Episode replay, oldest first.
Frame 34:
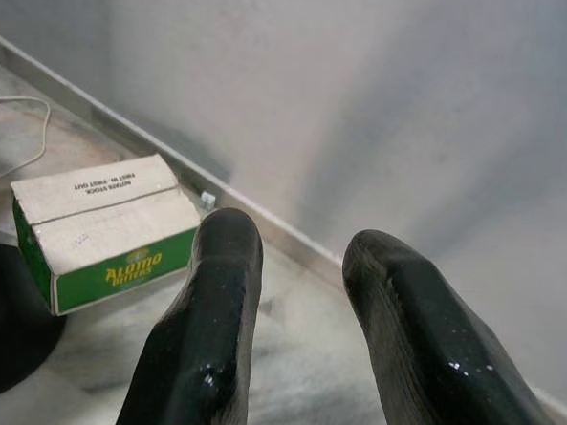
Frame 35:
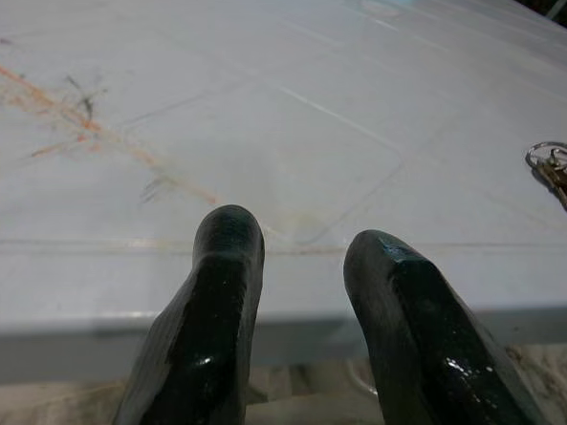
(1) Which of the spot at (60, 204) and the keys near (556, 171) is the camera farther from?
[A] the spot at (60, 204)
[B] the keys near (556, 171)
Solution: B
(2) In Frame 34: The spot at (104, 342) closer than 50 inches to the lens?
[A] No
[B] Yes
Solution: B
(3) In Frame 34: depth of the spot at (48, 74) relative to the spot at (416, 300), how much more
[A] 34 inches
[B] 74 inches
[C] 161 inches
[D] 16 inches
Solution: A
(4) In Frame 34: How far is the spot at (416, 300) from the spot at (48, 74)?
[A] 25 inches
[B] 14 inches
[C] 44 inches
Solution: C
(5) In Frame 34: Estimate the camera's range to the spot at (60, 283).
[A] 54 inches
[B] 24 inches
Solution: B
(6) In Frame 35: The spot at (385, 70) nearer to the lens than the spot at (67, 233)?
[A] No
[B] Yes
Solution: A
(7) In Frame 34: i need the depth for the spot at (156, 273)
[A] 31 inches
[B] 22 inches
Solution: A
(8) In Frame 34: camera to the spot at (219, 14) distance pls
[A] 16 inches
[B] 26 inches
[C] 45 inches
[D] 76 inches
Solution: B
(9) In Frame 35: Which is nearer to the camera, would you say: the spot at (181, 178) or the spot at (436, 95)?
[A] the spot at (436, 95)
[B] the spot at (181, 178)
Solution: B
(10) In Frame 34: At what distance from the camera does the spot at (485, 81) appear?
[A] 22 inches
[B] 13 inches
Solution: A
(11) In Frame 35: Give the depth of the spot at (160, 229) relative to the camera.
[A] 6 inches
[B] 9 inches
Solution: A
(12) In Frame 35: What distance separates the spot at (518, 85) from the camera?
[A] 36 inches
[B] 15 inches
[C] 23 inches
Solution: B
